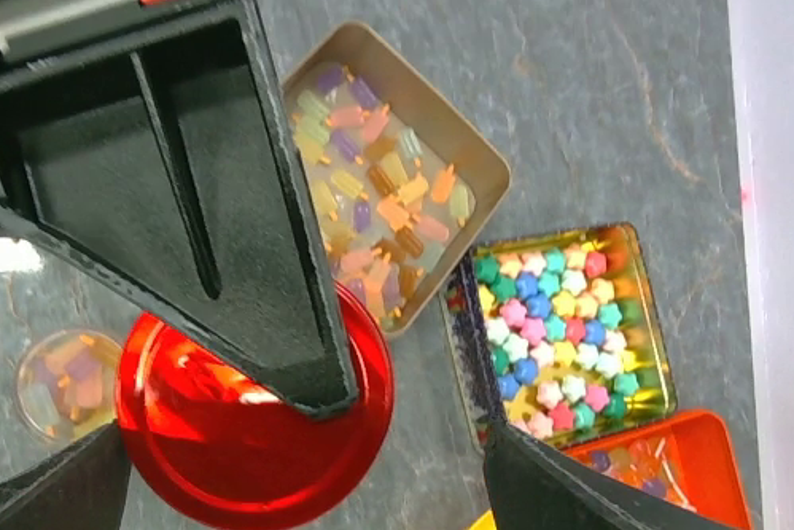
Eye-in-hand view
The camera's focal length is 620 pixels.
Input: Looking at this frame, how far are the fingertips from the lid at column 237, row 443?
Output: approx. 17 mm
